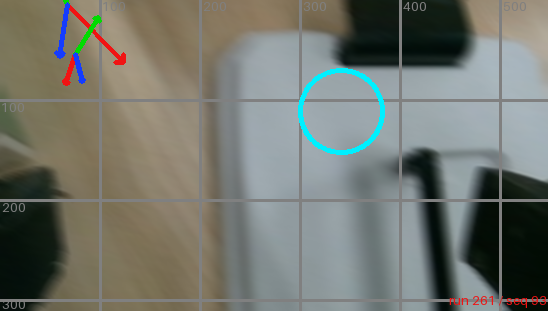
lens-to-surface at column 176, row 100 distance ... 8 in
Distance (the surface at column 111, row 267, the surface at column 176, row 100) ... 3 in
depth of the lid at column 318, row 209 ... 8 in
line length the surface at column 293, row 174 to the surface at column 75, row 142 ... 4 in
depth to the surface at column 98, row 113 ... 8 in
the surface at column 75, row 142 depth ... 7 in
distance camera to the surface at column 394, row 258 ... 8 in
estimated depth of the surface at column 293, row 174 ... 8 in
